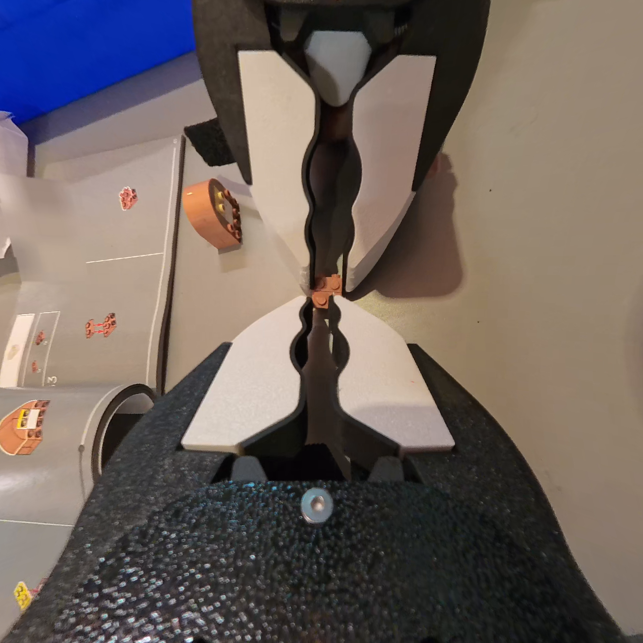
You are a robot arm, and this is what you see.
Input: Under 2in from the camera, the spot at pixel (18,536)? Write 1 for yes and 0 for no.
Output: 0
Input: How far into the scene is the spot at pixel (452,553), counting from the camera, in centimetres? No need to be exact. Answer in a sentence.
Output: From the viewpoint of this photo, the spot at pixel (452,553) is 4cm away.
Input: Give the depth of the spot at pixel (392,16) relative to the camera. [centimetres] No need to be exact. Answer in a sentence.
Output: The spot at pixel (392,16) is at a depth of 8cm.
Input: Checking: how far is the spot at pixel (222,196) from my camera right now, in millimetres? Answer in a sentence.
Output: From the viewpoint of this photo, the spot at pixel (222,196) is 159mm away.
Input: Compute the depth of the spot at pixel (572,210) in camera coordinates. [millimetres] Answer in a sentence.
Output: From where the picture was taken, the spot at pixel (572,210) is about 139mm away.
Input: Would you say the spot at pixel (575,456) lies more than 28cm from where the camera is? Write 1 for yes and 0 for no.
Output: 0
